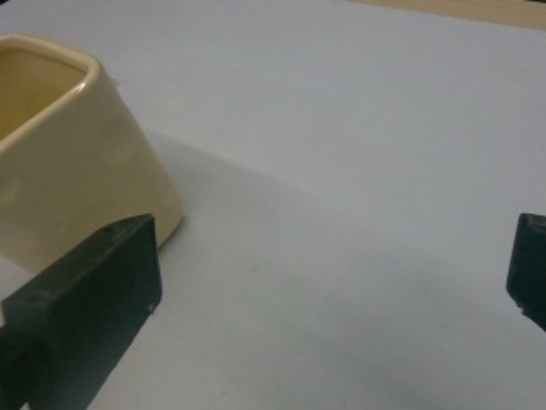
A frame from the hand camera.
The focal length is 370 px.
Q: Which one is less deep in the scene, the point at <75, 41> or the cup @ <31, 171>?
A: The cup @ <31, 171> is closer to the camera.
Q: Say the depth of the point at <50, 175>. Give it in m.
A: Around 0.153 meters.
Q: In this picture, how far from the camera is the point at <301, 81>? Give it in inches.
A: 12.4 inches, roughly.
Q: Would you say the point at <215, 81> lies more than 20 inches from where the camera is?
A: No.
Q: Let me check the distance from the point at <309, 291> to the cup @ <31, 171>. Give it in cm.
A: It's about 13.8 centimeters.
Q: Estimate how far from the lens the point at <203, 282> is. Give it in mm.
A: Estimated at 215 millimeters.
